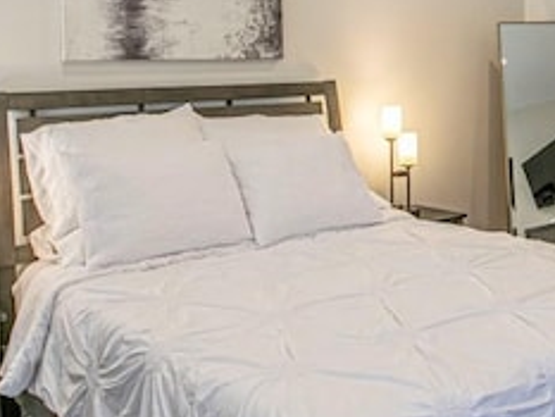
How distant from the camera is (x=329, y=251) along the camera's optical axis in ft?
8.92

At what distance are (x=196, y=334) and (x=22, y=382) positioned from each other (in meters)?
0.91

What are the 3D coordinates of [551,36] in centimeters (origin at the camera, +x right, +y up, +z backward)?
(170, 106, -434)

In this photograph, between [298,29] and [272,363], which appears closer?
[272,363]

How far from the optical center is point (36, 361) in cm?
256

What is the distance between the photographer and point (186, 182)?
9.13ft

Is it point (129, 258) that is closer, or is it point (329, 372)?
point (329, 372)

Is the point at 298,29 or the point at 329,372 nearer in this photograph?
the point at 329,372

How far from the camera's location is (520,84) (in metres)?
4.32

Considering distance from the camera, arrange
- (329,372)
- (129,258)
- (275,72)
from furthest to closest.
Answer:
1. (275,72)
2. (129,258)
3. (329,372)

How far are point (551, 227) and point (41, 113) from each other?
9.57 ft

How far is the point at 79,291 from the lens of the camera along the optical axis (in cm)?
245

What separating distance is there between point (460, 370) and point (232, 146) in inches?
65.9

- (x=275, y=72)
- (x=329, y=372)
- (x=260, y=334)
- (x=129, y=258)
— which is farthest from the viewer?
(x=275, y=72)

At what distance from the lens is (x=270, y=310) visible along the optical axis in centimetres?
209

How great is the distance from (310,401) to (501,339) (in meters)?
0.51

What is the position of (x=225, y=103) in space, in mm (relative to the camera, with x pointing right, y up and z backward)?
(-226, 488, -3454)

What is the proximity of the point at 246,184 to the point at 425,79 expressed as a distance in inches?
69.0

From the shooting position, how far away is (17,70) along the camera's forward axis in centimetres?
300

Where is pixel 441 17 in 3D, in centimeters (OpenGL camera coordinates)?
(99, 114, -427)

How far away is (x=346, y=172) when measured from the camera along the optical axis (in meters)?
3.14

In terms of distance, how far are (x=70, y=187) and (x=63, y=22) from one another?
736mm

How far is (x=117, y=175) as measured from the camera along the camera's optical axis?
2.71 metres
